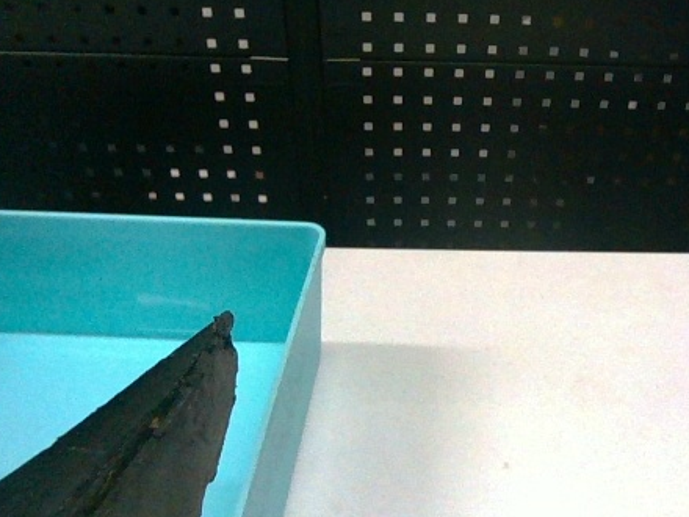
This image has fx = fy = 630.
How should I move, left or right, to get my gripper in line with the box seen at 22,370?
left
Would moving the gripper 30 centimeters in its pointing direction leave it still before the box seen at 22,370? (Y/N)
N
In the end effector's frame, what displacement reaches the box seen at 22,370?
left: 28.9 centimeters, then down: 23.5 centimeters, then forward: 22.1 centimeters
